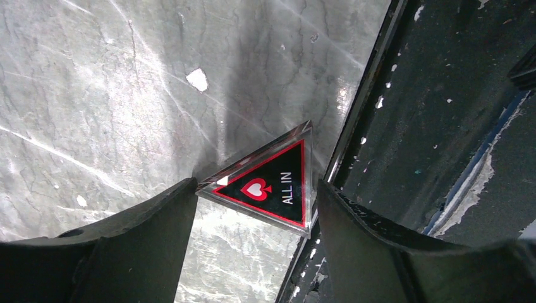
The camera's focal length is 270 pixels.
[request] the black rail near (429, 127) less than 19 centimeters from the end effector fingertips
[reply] Yes
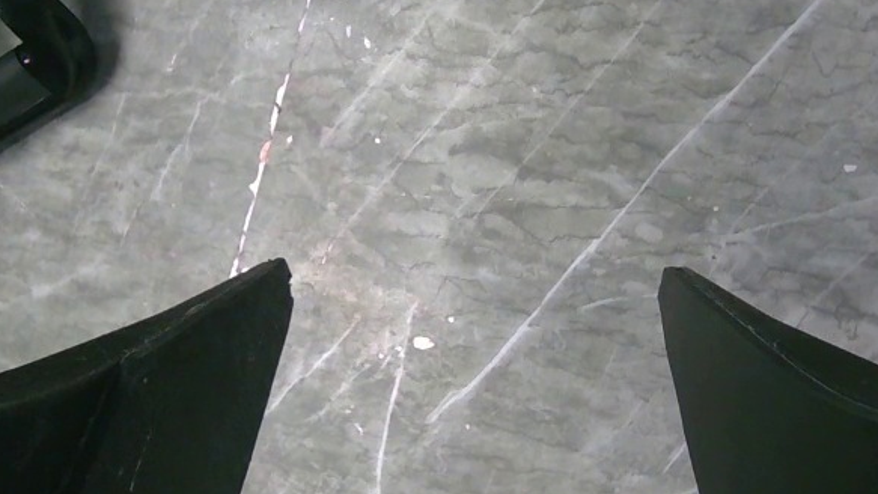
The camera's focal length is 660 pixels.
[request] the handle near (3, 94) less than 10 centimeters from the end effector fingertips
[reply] No
